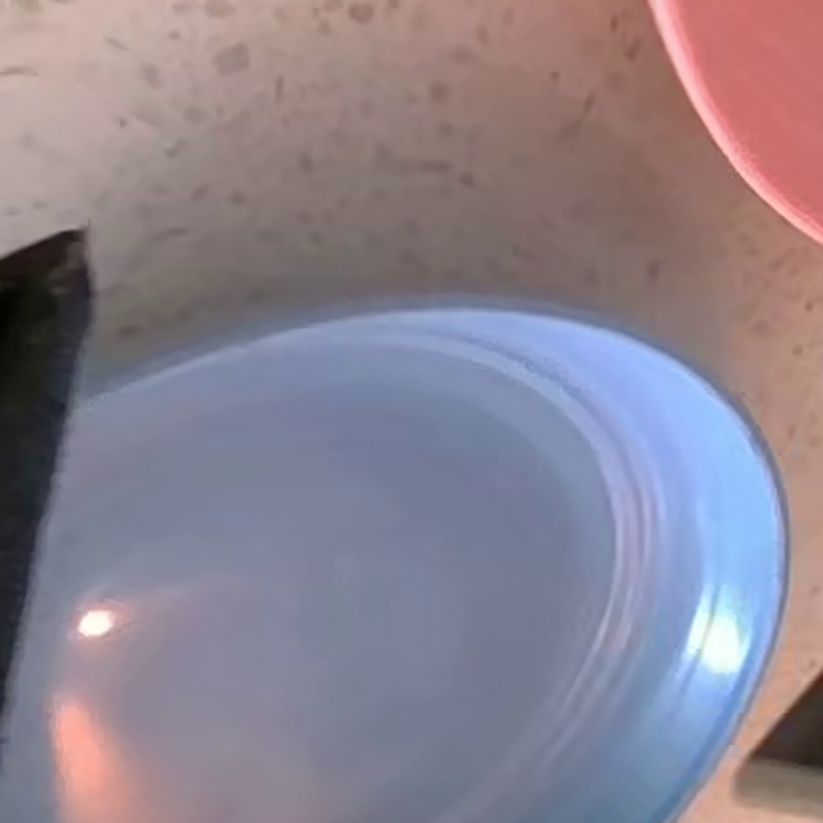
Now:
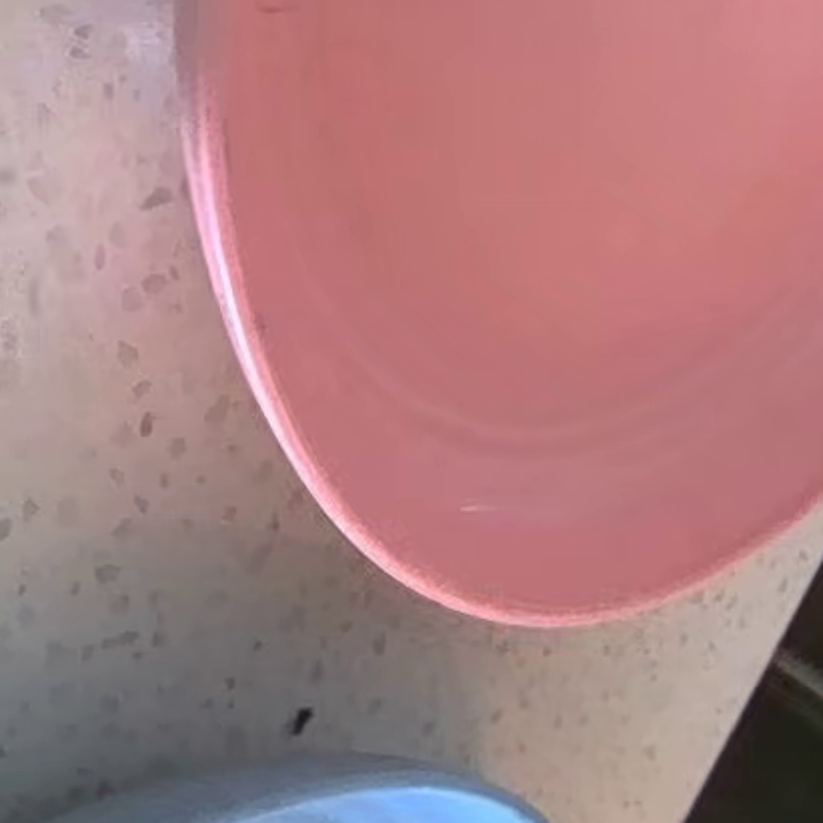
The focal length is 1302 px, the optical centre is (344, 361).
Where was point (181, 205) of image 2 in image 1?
out of view
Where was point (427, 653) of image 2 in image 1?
[692, 296]
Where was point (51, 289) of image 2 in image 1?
out of view
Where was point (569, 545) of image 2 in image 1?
out of view
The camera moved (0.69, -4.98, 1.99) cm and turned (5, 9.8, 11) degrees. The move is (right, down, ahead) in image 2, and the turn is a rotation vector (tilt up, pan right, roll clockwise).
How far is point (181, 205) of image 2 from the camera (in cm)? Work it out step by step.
Same point in image 1: out of view, so can't triangulate
Estimated depth ≈ 15.9 cm
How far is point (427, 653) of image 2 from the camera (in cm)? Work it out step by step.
Same point in image 1: (692, 296)
Lens distortion: small
Without the rotation = (692, 296) rotated by (-5, -9.8, -11) degrees = (455, 367)
Shift in y = 367 - 653 = -286 px
Pixels from centre = 367 - 361 = 6 px
Depth = (focal length · move down - pixels from centre · move ahead) / shift = (1302 · (-4.98) - 6 · 1.99) / (-286) = (-6483.96 - 11.94) / (-286) = -6495.9 / (-286) = 22.7 cm
